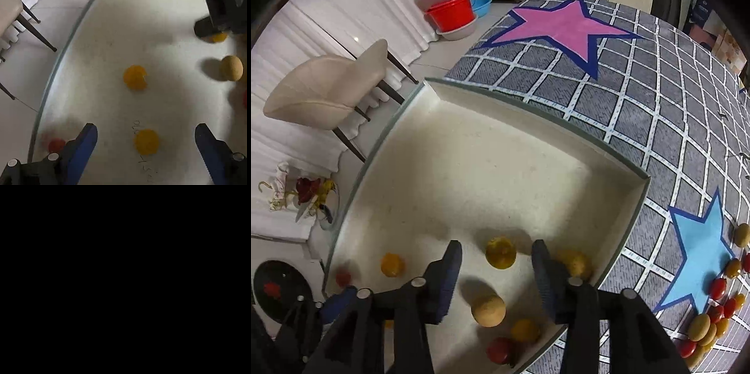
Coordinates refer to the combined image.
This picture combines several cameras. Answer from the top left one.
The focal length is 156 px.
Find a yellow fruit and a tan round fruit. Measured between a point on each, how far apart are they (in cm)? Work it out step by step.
Yellow fruit: at (146, 141), depth: about 11.9 cm
Tan round fruit: at (231, 68), depth: about 12.9 cm
Difference across the image: about 10.0 cm
Depth difference = 12.9 - 11.9 = 1.0 cm
Straight-line distance = sqrt(difference across the image^2 + depth difference^2) = sqrt(10.0^2 + 1.0^2) = 10.0 cm
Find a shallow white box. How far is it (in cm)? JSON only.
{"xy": [134, 30], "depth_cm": 17.1}
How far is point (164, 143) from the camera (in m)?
0.13
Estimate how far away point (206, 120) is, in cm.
13.4
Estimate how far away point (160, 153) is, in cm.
12.8
